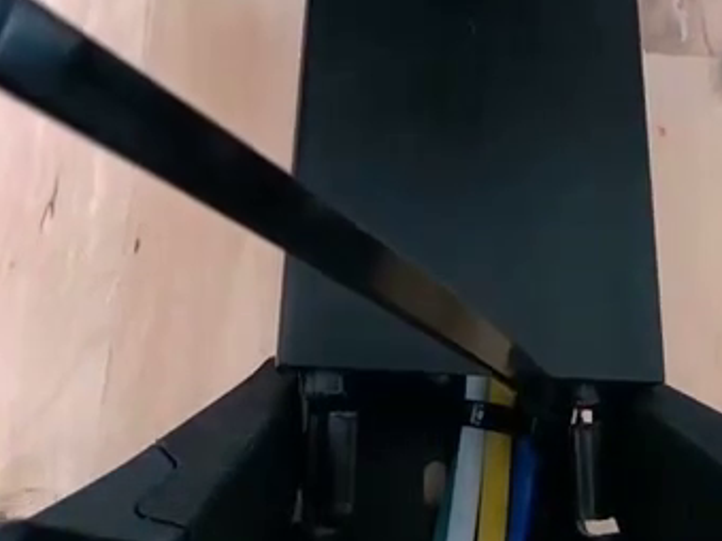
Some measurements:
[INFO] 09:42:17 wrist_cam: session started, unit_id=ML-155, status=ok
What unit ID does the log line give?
The unit ID is ML-155.
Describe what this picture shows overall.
A long black strap runs diagonally across the view in front of a flat dark panel. Near the bottom, a few coloured strips sit side by side between dark parts of the gripper. Behind everything is a pale surface that looks like wood.
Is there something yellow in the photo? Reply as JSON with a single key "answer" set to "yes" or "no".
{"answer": "yes"}
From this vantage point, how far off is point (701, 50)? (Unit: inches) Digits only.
6.2
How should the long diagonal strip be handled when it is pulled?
Grip it firmly and pull steadily.
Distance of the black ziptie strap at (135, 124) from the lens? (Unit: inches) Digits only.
1.8
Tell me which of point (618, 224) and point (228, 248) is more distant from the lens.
point (228, 248)
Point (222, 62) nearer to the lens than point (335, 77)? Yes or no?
no
